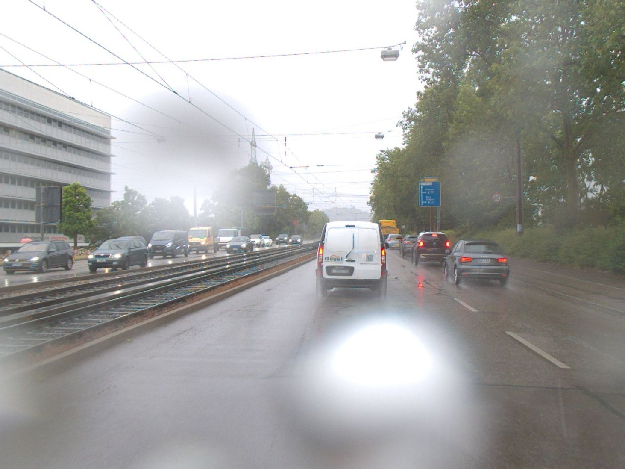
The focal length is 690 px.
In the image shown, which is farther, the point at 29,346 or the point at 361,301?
the point at 361,301

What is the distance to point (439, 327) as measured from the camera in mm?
11464

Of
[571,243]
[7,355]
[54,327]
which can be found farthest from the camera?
[571,243]

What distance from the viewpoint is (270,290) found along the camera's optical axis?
730 inches

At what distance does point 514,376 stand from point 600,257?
22.1 metres

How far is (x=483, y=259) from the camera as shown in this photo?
20.8 m

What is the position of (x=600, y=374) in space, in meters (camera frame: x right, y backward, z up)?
(3.34, -7.90, -1.55)

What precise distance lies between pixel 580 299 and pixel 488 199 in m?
33.8

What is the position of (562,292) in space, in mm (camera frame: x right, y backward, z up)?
(7065, -19246, -1555)

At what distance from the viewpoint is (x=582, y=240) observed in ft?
97.7

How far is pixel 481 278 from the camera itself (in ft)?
67.9

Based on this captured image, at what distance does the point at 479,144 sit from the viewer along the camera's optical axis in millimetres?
51836

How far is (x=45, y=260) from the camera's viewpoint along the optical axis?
32606mm

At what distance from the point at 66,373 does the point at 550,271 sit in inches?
941

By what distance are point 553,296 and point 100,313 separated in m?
11.7

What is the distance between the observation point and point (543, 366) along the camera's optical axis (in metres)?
8.24

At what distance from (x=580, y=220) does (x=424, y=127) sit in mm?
25841

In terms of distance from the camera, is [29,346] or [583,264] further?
[583,264]

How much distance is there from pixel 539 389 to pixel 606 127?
88.4ft

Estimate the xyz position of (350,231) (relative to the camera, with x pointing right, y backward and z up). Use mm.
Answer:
(884, -15943, 57)

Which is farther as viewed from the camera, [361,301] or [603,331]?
[361,301]

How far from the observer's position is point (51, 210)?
54976 millimetres

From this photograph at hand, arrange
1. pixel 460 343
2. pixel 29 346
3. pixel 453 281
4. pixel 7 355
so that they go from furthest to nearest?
pixel 453 281 → pixel 29 346 → pixel 7 355 → pixel 460 343
